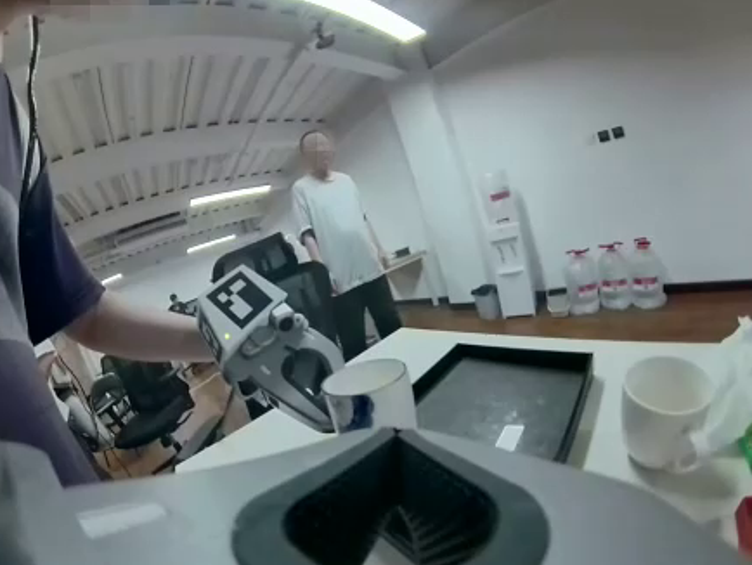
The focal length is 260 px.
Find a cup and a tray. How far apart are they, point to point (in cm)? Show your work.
Cup: at (364, 394), depth ≈ 19.1 cm
Tray: at (480, 390), depth ≈ 35.3 cm
Gap in the image plane ≈ 15.3 cm
Depth gap = 35.3 - 19.1 = 16.2 cm
Straight-line distance = √(gap in the image plane² + depth gap²) = √(15.3² + 16.2²) = 22.3 cm
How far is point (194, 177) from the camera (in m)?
3.34
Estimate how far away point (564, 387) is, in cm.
29.7
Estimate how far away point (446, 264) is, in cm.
312.2
